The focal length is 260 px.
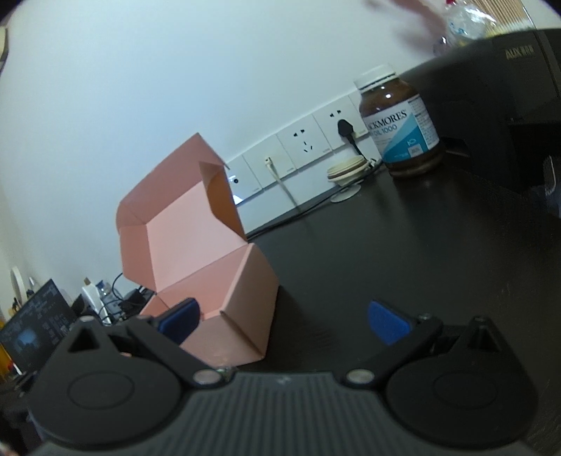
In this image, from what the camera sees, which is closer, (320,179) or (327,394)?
(327,394)

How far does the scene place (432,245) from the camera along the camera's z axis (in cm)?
20.2

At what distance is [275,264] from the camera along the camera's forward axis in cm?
36.1

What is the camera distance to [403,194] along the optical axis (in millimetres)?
318

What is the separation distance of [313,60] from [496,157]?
1.301ft

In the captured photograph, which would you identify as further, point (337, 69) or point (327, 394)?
point (337, 69)

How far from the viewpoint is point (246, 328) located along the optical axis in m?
0.197

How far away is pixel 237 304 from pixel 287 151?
40.1 cm

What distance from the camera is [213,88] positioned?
0.486 meters

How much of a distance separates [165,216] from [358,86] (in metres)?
0.340

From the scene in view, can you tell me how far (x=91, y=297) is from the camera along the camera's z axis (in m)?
0.749

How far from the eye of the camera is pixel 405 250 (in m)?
0.219

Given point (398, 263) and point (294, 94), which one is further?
point (294, 94)

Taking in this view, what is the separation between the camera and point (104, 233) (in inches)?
26.70

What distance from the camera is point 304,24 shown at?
40.6 centimetres

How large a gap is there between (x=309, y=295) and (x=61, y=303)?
2.719 feet

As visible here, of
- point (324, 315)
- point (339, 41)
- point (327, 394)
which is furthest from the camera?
point (339, 41)

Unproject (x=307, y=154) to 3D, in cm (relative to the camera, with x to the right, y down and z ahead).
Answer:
(5.4, -17.6, 51.9)

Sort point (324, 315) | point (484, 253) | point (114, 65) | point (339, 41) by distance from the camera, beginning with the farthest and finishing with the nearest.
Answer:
1. point (114, 65)
2. point (339, 41)
3. point (324, 315)
4. point (484, 253)

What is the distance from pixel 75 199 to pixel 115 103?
357 mm

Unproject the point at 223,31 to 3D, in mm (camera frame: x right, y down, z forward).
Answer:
(-128, -460, 426)

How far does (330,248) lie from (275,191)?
286 mm

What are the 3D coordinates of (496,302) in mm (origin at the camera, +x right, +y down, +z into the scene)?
(132, 39, 115)
